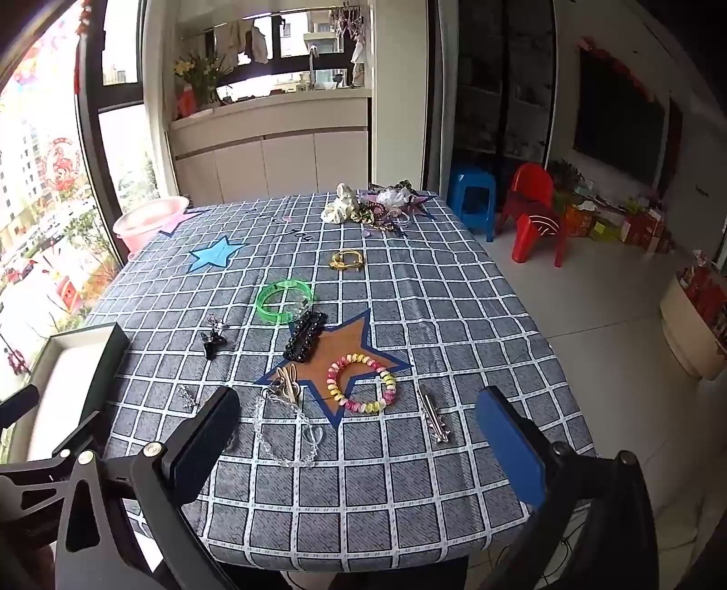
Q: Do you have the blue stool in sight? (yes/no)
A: yes
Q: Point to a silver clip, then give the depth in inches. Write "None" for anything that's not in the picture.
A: (434,420), 9.4 in
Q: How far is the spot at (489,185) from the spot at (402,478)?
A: about 66.5 in
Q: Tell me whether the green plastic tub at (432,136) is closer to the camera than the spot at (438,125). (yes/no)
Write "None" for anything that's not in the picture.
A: None
